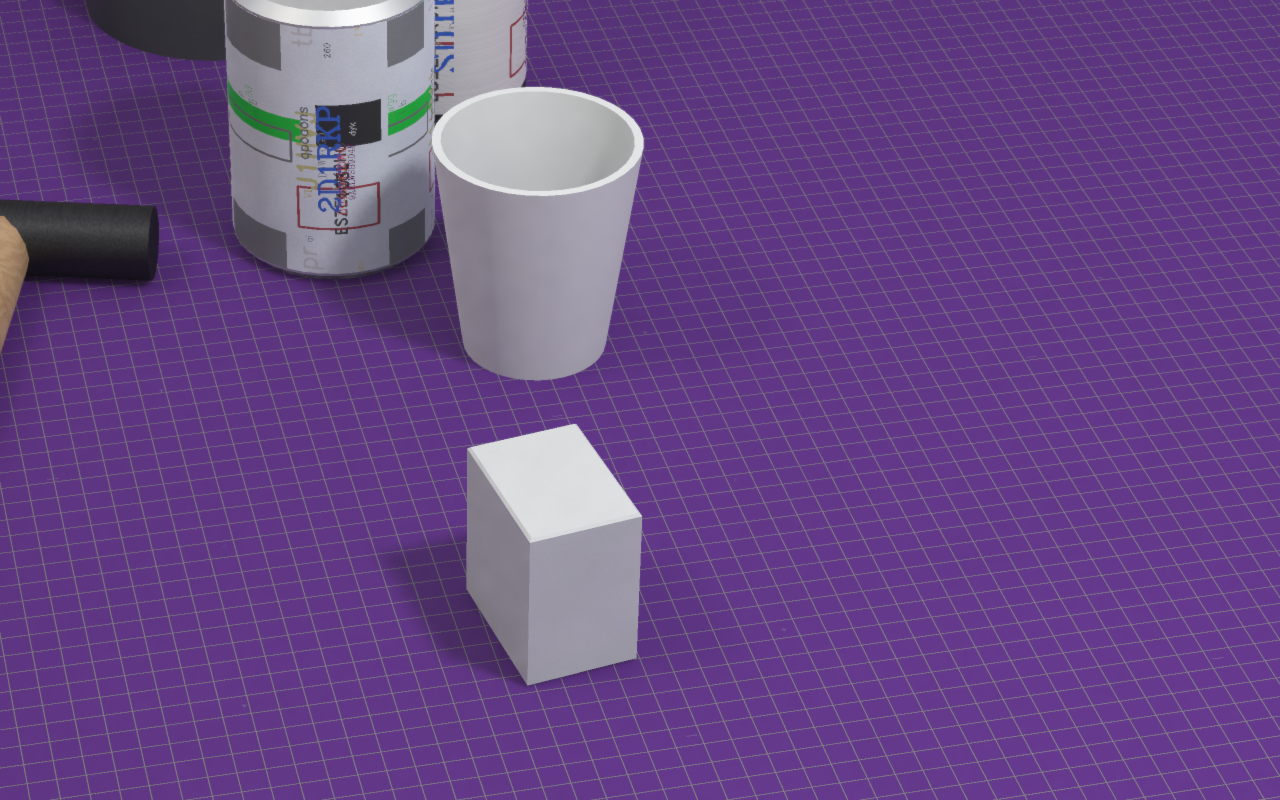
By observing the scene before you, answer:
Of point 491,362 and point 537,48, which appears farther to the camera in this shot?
point 537,48

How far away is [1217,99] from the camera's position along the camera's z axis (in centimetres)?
140.5

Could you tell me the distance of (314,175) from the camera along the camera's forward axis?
1.248m

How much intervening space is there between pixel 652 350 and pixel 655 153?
0.442 feet

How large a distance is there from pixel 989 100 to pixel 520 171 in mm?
241

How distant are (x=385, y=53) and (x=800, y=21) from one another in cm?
27.0

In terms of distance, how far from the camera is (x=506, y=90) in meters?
1.230

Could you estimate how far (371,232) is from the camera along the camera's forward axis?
126.6 cm

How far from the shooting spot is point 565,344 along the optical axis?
1221mm

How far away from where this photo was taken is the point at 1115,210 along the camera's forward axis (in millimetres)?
1334

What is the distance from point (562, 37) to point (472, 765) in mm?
449

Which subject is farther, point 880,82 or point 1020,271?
point 880,82

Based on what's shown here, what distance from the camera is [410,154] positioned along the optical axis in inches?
49.62

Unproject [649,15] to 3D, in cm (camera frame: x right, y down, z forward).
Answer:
(0.4, -15.7, 144.7)

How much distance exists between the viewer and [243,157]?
4.139ft

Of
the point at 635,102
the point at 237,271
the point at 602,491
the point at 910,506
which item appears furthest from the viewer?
the point at 635,102

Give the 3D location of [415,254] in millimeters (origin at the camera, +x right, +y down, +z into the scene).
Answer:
(-82, -53, 1293)
